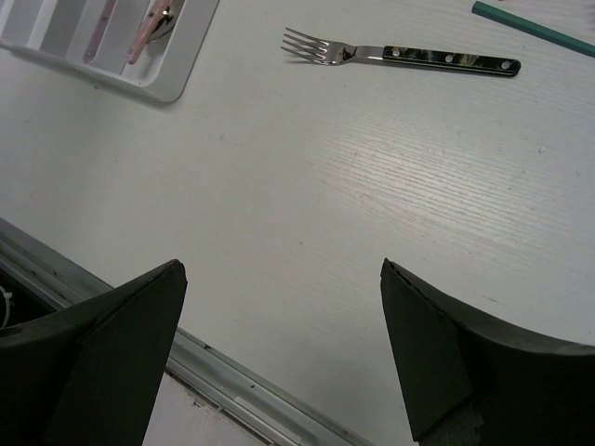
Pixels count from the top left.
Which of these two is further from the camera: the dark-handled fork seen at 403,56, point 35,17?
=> I think point 35,17.
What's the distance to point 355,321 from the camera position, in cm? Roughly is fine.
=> Its depth is about 33 cm.
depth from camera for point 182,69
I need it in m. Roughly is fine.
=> It's 0.40 m away.
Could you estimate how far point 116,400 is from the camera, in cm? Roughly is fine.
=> Looks like 9 cm.
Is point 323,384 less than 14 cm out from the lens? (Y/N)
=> N
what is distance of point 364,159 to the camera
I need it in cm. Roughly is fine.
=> About 34 cm from the camera.
